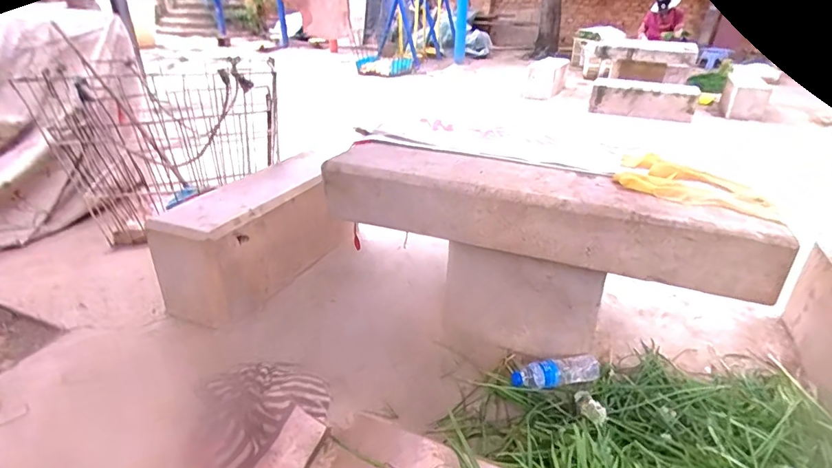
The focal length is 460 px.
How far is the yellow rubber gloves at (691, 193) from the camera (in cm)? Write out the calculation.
Edges: (612, 176), (787, 224)
Real size ≈ 34.4 cm
Apparent size = √((787 - 612)² + (224 - 176)²) = 181 px
Depth = focal length · real size / apparent size = 460 · 34.4 / 181 = 87.4 cm
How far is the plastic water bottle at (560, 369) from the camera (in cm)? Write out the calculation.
Edges: (510, 381), (600, 366)
Real size ≈ 22.9 cm
Apparent size = √((600 - 510)² + (381 - 366)²) = 91 px
Depth = focal length · real size / apparent size = 460 · 22.9 / 91 = 115.8 cm
